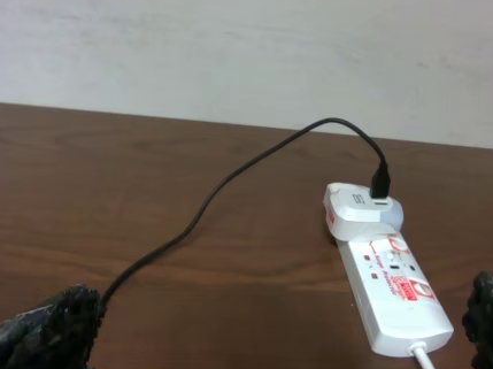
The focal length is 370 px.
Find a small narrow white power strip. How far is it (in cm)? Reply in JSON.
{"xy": [407, 324], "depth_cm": 27.1}
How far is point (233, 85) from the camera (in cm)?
59.0
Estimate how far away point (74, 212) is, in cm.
37.8
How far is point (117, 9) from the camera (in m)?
0.52
